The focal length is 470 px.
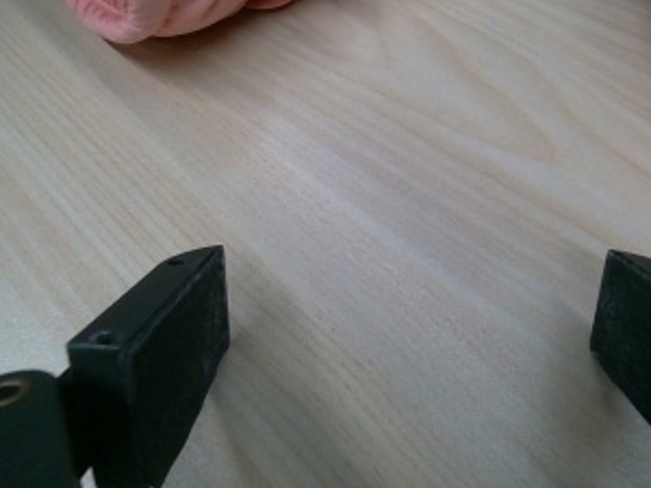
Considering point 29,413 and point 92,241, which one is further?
point 92,241

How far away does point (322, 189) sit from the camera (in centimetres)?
12.3

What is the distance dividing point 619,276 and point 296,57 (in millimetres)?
112

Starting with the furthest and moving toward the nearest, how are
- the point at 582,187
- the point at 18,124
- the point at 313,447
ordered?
the point at 18,124, the point at 582,187, the point at 313,447

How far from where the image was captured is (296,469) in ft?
0.30

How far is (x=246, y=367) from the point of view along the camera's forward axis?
0.10 metres

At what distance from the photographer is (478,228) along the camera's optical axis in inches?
4.49

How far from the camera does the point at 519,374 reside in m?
0.10

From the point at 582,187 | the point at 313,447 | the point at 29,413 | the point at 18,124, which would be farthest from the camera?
the point at 18,124

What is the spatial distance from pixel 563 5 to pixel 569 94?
0.04m

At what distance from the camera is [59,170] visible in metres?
0.13

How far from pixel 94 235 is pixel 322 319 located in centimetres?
6.1

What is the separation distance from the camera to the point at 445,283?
108 millimetres

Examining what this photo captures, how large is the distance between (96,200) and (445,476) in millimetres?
105

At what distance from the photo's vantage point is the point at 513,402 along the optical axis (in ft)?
0.31

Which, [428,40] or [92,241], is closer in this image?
[92,241]

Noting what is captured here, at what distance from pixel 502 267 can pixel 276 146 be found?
6.8 cm

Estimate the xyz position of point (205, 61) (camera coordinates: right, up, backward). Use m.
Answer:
(-0.037, 0.057, -0.149)

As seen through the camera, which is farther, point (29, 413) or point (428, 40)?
point (428, 40)

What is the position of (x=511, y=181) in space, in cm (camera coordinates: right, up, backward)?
(4.9, 1.7, -12.0)

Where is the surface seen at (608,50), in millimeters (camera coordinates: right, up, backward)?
(90, 61, -141)

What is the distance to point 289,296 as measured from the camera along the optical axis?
109 millimetres

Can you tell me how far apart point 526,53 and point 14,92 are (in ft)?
0.51
